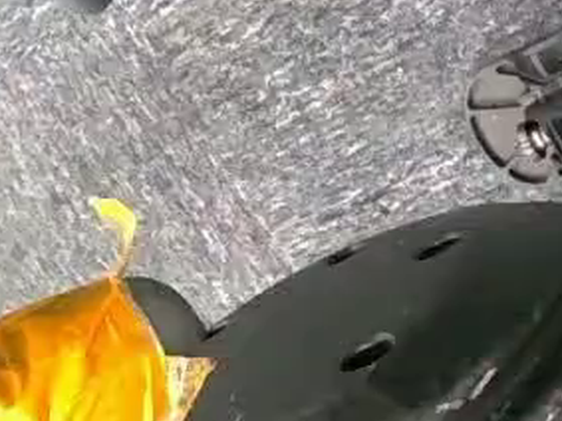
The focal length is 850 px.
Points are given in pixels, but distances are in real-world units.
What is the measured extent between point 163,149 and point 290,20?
17.5 cm

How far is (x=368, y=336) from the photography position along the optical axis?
0.124 meters

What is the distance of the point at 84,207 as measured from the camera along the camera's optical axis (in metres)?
0.825

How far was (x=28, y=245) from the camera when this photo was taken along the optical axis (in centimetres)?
87.6

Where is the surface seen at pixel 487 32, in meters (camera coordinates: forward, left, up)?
(0.609, -0.145, 0.127)

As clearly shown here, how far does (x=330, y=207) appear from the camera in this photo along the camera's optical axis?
0.719m

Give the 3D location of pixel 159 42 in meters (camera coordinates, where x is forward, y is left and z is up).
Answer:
(0.715, 0.104, 0.143)

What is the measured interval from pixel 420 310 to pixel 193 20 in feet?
1.980

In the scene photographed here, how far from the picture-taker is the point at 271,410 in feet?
0.388

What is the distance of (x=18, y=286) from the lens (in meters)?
0.910

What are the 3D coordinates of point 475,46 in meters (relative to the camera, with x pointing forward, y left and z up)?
(0.616, -0.139, 0.118)

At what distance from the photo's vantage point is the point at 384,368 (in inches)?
4.45

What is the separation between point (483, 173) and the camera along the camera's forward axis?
25.74 inches

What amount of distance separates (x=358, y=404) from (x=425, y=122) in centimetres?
56.2

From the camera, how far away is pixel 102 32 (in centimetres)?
73.2
